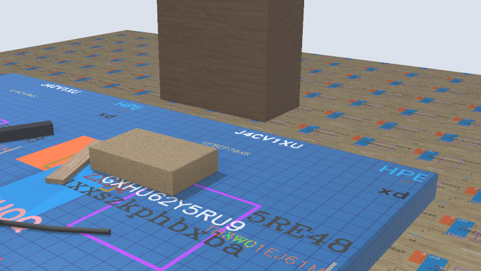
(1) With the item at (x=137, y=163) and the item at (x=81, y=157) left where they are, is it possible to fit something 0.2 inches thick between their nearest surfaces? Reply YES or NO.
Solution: YES
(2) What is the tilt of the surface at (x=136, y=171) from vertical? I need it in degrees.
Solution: ~0°
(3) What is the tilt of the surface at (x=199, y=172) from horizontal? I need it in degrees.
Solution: ~90°
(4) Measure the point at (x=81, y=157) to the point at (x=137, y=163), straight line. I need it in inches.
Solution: ~3.7 inches
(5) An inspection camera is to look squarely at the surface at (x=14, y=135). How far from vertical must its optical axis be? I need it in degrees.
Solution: ~90°
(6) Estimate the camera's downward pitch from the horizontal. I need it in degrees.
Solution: ~20°
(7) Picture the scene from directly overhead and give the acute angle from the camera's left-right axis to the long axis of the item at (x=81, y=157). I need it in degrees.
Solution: ~79°
